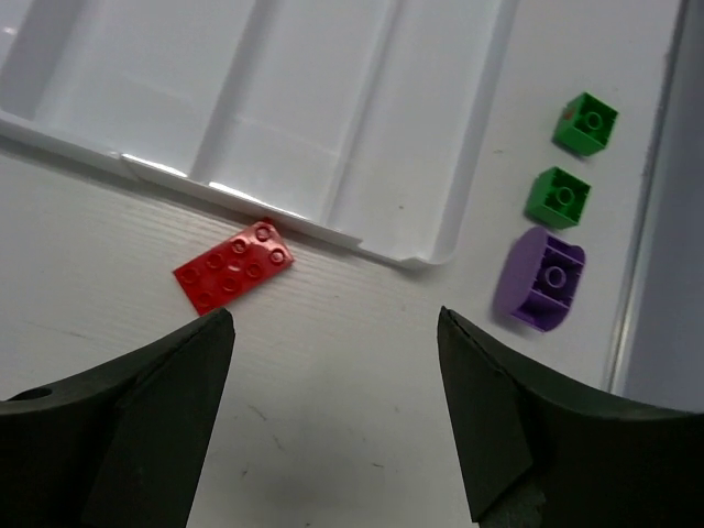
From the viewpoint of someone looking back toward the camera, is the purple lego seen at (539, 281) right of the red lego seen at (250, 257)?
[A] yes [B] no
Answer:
B
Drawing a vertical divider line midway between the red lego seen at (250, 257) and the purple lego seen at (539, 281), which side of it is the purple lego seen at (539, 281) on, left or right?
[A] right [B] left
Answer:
A
